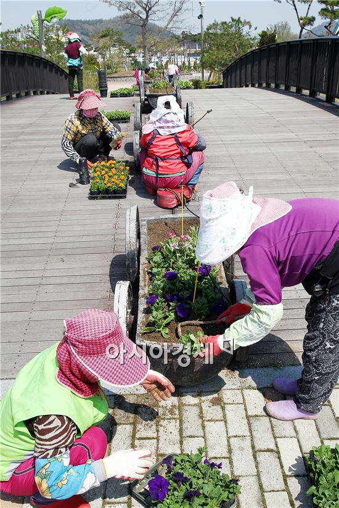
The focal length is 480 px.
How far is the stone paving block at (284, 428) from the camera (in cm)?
286.1
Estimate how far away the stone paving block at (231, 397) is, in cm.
311.1
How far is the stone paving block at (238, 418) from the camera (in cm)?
293.4
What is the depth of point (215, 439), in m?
2.811
